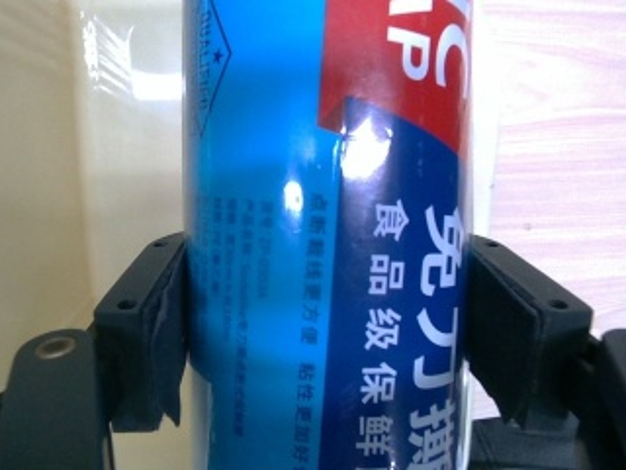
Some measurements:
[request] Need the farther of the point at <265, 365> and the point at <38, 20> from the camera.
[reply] The point at <38, 20>
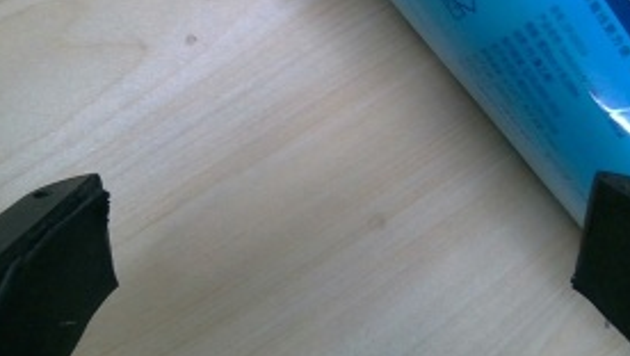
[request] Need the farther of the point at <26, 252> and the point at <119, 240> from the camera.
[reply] The point at <119, 240>
